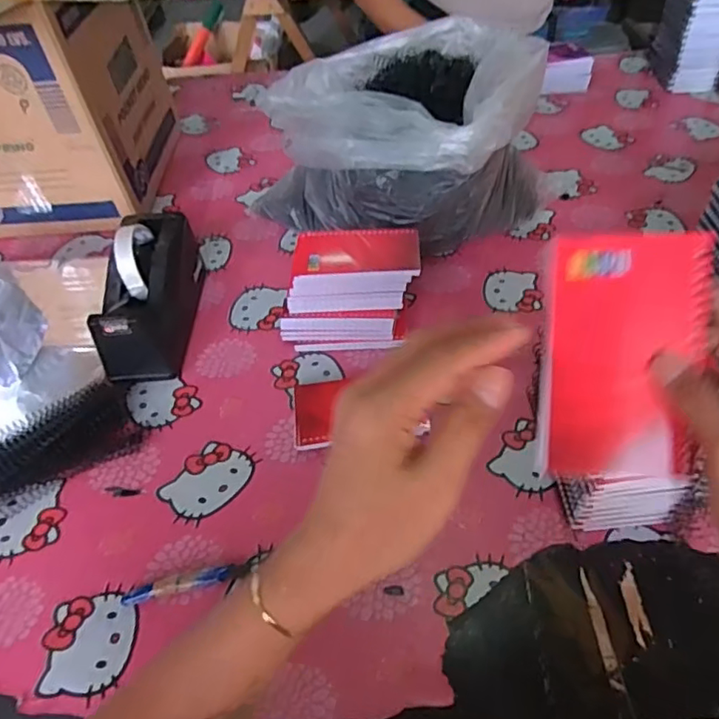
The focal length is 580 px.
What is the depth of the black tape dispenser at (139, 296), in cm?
66.3
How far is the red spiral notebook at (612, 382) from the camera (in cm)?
31.8
